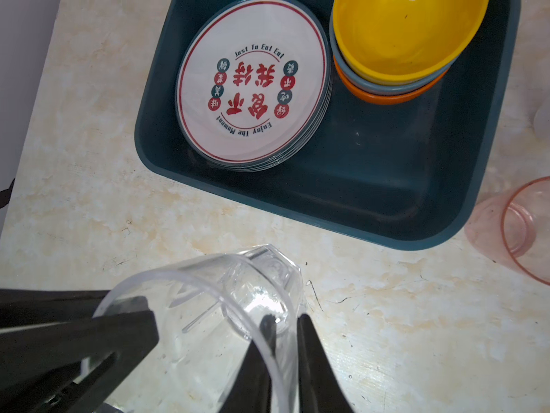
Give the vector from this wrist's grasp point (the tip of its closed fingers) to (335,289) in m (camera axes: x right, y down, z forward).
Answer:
(0.068, 0.043, 0.174)

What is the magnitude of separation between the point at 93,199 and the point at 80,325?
38.5 cm

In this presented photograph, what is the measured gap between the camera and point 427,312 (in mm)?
240

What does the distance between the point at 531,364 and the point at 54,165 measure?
701mm

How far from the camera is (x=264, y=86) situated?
28.0 cm

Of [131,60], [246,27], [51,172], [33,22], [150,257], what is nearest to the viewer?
[246,27]

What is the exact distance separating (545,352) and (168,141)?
458 millimetres

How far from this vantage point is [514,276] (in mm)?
219

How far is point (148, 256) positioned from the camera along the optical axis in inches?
13.91

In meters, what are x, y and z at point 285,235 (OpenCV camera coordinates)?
(0.013, 0.033, 0.292)

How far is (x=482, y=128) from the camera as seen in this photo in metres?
0.176

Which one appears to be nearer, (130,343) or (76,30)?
(130,343)

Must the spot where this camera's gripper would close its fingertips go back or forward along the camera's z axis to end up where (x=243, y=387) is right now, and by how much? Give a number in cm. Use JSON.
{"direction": "back", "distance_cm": 3.3}

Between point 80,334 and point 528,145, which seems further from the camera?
point 528,145

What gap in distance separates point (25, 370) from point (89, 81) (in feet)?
1.625

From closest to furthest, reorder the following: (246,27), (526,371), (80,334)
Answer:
(80,334), (526,371), (246,27)

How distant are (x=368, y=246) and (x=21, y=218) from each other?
0.599 metres

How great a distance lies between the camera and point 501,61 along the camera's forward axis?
0.559 feet

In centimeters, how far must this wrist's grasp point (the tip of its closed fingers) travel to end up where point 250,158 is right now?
19.6

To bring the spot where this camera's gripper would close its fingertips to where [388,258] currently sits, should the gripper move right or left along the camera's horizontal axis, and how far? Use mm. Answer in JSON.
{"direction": "right", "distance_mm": 124}

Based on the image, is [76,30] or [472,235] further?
[76,30]

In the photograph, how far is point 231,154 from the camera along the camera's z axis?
0.276 meters

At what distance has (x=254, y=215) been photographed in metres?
0.306

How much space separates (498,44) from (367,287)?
0.238 meters

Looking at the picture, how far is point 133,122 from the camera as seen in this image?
1.244 ft

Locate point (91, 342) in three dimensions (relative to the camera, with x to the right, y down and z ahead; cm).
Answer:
(-6.6, 4.6, 8.9)

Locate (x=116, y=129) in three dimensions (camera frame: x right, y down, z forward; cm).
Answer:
(-26.0, -11.9, 39.0)
